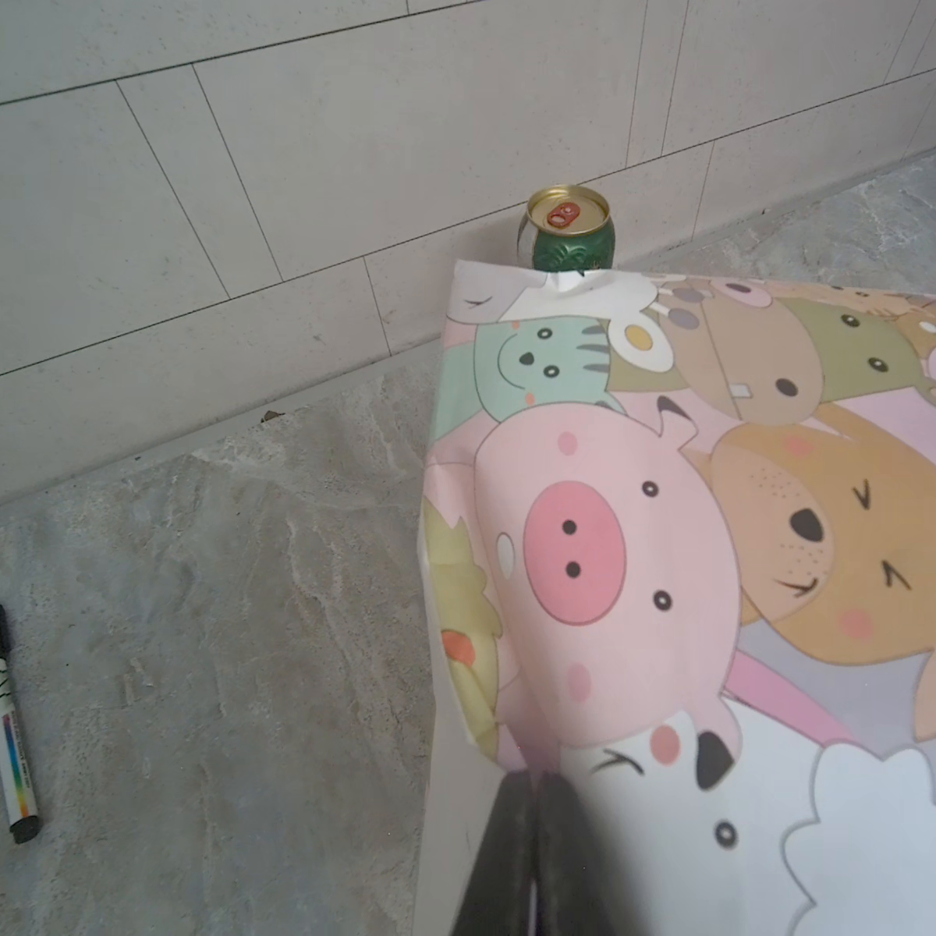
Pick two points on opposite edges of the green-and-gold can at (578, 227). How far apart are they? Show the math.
Actual size: about 6.0 cm
Endpoints: (519, 230), (613, 226)
Apparent size = sqrt((613 - 519)^2 + (230 - 226)^2) = 94 px
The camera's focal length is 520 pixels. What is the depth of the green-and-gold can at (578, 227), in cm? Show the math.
Distance = focal length * actual size / apparent size = 520 * 6.0 / 94 = 33.2 cm
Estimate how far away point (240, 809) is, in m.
0.270
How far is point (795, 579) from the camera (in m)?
0.102
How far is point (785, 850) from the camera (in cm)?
7.9
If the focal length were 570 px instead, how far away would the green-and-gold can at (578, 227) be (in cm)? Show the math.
Distance = focal length * actual size / apparent size = 570 * 6.0 / 94 = 36.4 cm
